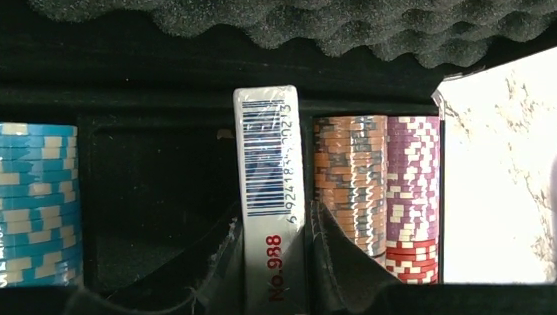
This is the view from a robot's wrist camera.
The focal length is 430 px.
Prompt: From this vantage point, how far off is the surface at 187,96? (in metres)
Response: 0.155 metres

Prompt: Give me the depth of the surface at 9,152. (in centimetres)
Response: 11.8 centimetres

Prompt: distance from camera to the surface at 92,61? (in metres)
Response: 0.136 metres

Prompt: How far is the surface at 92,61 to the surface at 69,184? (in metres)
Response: 0.038 metres

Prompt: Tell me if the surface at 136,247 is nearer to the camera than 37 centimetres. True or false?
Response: true

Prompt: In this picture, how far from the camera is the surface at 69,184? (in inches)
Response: 5.3 inches

